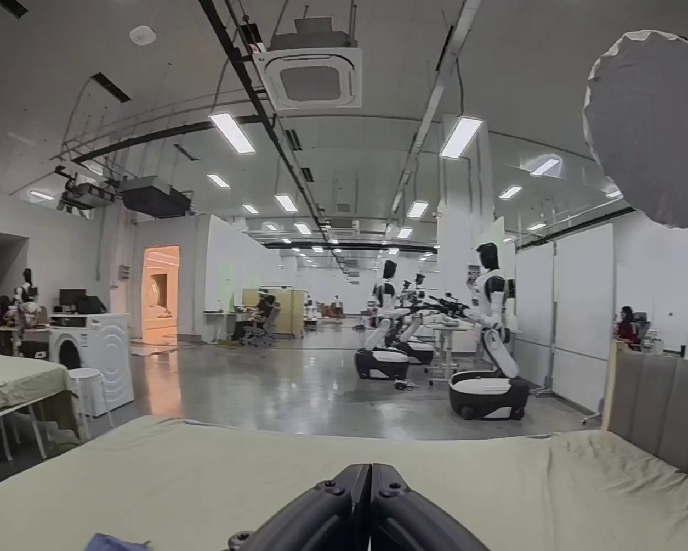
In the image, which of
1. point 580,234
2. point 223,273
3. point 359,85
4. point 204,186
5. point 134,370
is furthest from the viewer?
point 204,186

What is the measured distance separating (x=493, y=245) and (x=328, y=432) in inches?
82.88

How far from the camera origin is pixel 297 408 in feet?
8.76

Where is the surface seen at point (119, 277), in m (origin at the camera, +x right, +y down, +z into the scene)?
(-5.377, -0.196, 6.314)

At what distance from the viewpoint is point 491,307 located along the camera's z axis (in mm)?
2345

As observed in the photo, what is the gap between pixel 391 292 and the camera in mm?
3882

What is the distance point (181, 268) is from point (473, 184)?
677.4 cm

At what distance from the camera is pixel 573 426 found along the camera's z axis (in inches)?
73.58

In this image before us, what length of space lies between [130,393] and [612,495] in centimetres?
332.0

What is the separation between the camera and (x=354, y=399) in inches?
115.83

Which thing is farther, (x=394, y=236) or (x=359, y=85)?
(x=394, y=236)

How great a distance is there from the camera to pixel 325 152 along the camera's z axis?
7999 millimetres

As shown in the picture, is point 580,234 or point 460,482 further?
point 580,234

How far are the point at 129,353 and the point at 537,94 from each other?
7086 millimetres

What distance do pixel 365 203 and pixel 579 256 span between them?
6.99 metres

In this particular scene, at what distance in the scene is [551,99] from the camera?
14.497 feet

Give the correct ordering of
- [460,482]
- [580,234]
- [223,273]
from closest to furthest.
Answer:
[460,482] < [580,234] < [223,273]

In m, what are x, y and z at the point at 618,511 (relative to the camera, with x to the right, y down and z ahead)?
(0.638, 0.513, 0.373)

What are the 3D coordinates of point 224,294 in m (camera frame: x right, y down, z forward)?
(-3.001, 0.396, 7.490)

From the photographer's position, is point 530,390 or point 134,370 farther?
point 134,370

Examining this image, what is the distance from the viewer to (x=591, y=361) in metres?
2.17

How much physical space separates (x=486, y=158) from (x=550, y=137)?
5.796ft

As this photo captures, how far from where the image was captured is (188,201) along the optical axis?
6932mm
